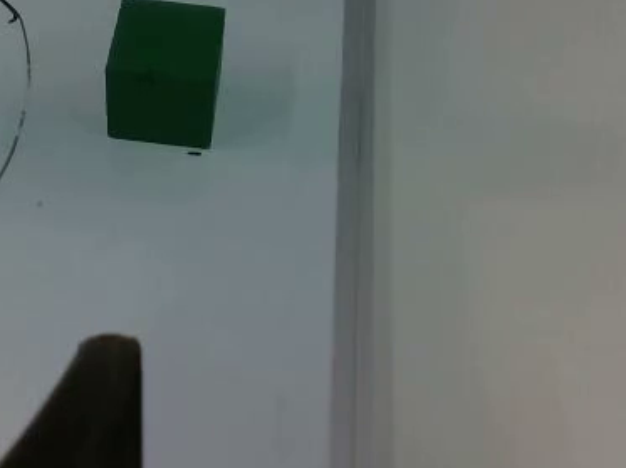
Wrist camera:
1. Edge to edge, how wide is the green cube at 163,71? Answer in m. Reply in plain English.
In reality, the green cube at 163,71 is 0.050 metres wide.
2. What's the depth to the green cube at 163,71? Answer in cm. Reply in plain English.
The depth of the green cube at 163,71 is 44.6 centimetres.
